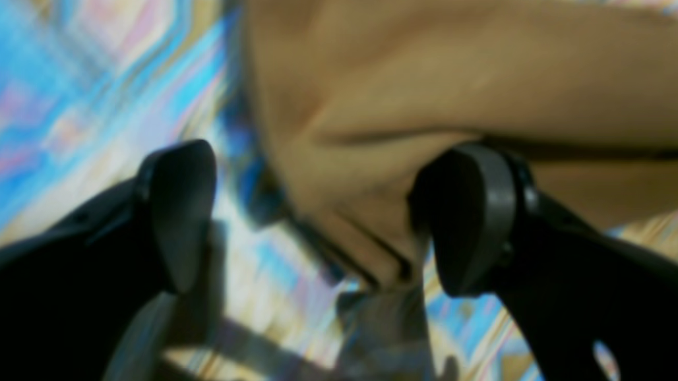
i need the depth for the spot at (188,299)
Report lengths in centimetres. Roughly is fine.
10 centimetres
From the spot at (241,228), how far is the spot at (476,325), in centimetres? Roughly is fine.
9 centimetres
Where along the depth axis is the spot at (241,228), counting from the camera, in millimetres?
98 millimetres
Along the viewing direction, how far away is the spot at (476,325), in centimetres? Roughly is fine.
13 centimetres
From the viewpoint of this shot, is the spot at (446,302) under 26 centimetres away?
Yes
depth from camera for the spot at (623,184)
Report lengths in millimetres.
129 millimetres
